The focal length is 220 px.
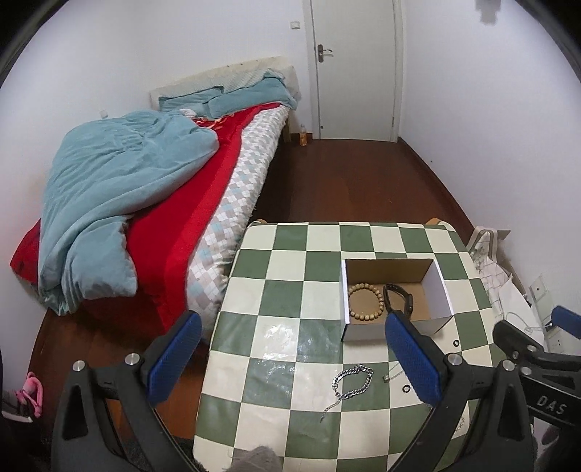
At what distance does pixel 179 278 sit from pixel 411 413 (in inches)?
19.35

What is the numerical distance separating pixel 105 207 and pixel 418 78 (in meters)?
2.236

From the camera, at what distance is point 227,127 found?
112.2cm

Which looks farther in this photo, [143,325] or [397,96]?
[397,96]

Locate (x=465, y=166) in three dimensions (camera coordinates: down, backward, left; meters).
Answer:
(-0.495, -1.006, -1.077)

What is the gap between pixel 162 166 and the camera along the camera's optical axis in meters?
0.615

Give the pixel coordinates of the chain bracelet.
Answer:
(353, 382)

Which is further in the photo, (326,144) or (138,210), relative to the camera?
(326,144)

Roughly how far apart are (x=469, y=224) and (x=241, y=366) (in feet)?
4.576

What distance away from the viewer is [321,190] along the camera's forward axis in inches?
57.26

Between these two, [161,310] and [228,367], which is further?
[161,310]

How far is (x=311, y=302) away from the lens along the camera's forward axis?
396mm

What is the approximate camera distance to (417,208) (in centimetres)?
126.9

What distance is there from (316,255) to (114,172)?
66.8 centimetres

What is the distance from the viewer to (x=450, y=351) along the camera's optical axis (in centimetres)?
28.8

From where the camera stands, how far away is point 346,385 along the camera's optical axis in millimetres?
285

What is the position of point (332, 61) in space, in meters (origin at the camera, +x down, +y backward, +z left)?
(-1.732, -1.527, -0.373)

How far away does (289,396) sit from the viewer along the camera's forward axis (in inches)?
11.04
